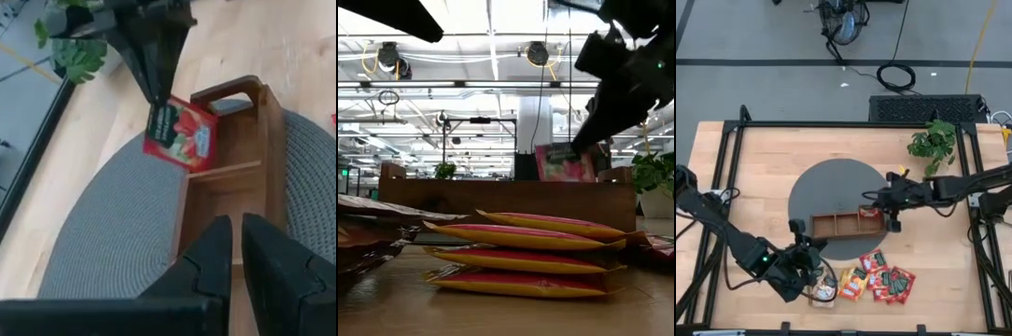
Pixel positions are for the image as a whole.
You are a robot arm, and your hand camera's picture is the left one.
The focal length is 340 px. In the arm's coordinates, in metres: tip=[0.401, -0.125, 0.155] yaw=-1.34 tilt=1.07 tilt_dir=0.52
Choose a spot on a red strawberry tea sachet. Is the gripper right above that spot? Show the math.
Red strawberry tea sachet: pixel (181, 135)
Going straight down, the gripper lands at: (328, 323)
Offset right in the picture ≈ -0.082 m
Offset up in the picture ≈ 0.152 m
Picture right, in the arm's axes = (cos(yaw), sin(yaw)) = (cos(-1.34), sin(-1.34)) = (0.229, -0.973)
Picture up, in the arm's axes = (-sin(yaw), cos(yaw)) = (0.973, 0.229)
Move = offset right × picture right + offset up × picture up = -0.082 × (0.229, -0.973) + 0.152 × (0.973, 0.229) = (0.129, 0.115) m
Goal = tip + move = (0.401, -0.125) + (0.129, 0.115) = (0.530, -0.010) m
Distance to move = √(0.129² + 0.115²) = 0.173 m
Lined up (within 0.02 m)? 0.173 ≥ 0.02, so no
